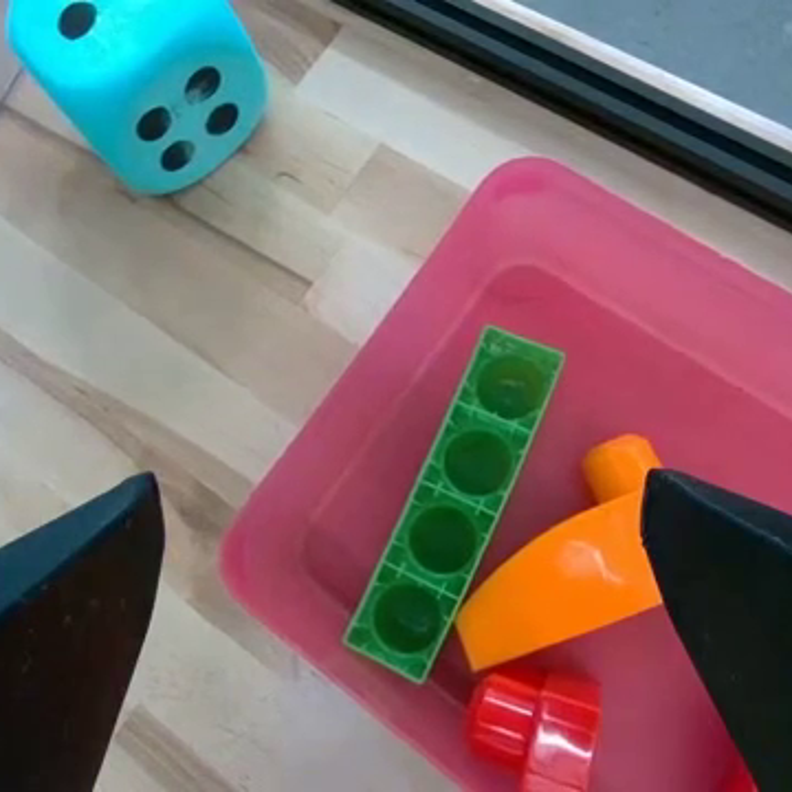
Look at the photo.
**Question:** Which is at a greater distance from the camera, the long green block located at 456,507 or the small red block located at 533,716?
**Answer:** The more distant is the long green block.

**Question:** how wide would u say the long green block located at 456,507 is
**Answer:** Best guess: 32 mm.

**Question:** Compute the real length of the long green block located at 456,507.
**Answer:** Approximately 125 mm.

